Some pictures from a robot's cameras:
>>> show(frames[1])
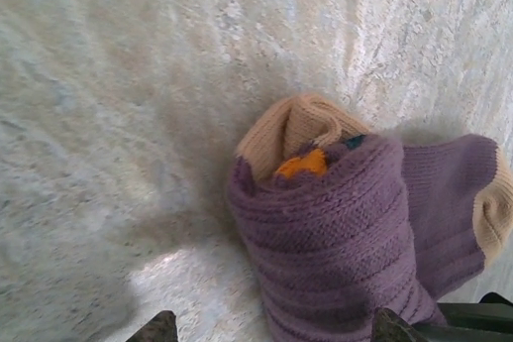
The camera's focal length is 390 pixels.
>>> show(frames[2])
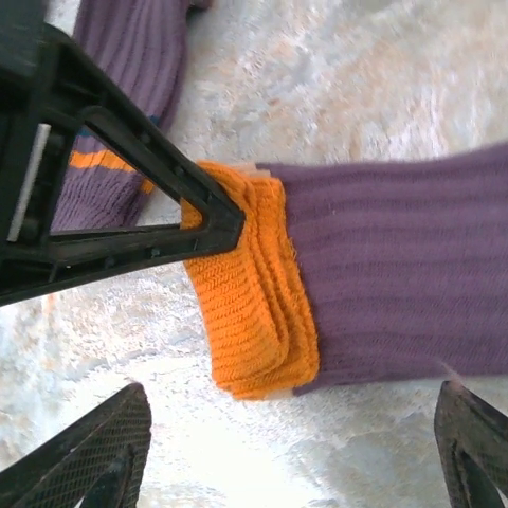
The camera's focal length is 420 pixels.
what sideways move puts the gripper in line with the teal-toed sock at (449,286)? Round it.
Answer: Right: 5 centimetres.
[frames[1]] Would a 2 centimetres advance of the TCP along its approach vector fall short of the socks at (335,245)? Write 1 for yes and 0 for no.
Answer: 0
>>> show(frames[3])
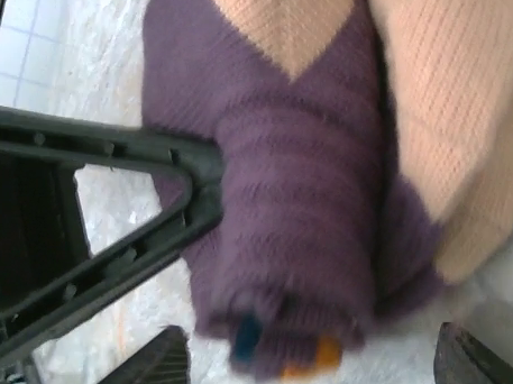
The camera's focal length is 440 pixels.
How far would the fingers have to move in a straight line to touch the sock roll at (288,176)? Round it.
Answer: About 4 centimetres.
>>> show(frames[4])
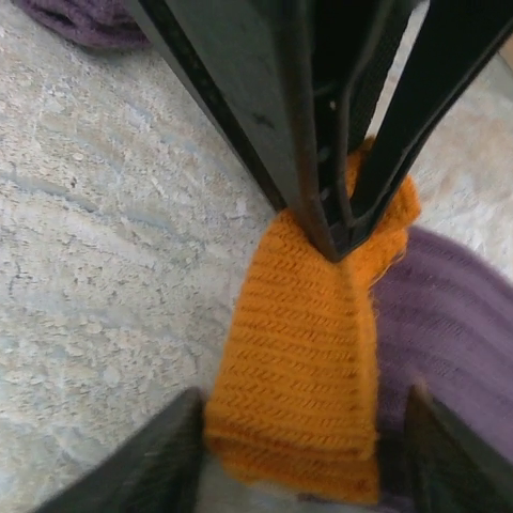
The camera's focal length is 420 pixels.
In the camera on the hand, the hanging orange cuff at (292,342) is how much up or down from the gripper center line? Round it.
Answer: Up: 2 centimetres.
